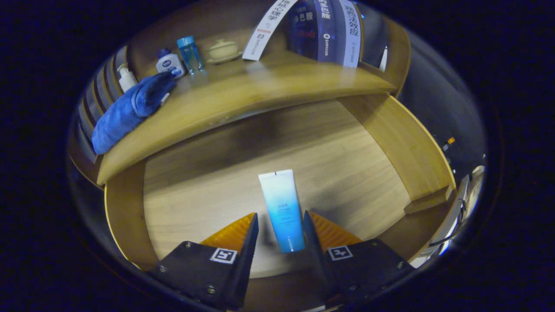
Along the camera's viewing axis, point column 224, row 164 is 21.8cm out.
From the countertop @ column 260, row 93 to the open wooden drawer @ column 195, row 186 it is 18.7cm.
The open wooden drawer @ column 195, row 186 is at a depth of 19.8cm.
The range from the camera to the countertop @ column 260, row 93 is 12.0cm.
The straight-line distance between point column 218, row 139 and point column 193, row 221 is 17.3cm.
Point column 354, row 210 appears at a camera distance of 16.9cm.
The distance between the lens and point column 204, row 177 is 20.6cm.
